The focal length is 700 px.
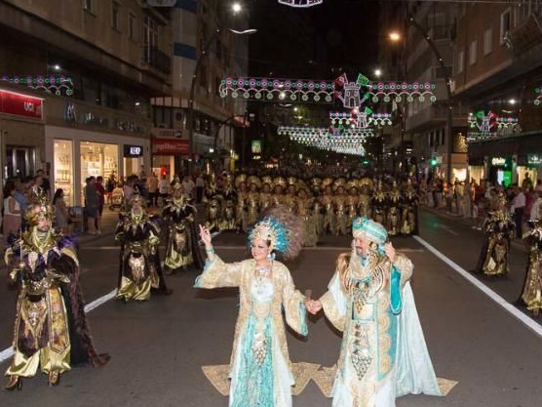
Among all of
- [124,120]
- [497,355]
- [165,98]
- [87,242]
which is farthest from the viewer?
[165,98]

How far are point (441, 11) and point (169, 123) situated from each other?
2131cm

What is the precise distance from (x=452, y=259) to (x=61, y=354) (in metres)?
11.5

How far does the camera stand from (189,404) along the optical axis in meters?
6.28

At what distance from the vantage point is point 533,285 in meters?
10.2

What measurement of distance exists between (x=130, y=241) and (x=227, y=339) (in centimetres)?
319

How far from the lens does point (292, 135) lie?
7731 cm

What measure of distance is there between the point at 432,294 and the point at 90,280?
20.9 ft

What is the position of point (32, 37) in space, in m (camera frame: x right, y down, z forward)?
(-7.40, -5.16, 23.26)

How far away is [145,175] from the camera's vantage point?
39865 mm

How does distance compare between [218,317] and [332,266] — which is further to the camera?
[332,266]

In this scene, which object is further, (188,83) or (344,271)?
(188,83)

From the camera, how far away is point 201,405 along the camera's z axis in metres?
6.24

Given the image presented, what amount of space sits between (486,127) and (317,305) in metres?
32.1

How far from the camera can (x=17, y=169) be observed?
24.3 meters

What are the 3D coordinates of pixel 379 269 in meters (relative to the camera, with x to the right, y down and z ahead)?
(0.86, 0.53, 5.48)

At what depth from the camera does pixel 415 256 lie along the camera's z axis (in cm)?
1704

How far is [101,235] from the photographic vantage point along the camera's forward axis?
21695mm

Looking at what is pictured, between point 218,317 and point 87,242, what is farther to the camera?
point 87,242

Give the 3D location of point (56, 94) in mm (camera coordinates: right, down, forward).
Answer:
(-7938, -4031, 27455)

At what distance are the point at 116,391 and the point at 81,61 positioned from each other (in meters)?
24.3

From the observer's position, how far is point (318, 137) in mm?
77370

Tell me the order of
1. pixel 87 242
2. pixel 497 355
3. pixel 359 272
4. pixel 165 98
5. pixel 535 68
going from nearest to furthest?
pixel 359 272
pixel 497 355
pixel 87 242
pixel 535 68
pixel 165 98
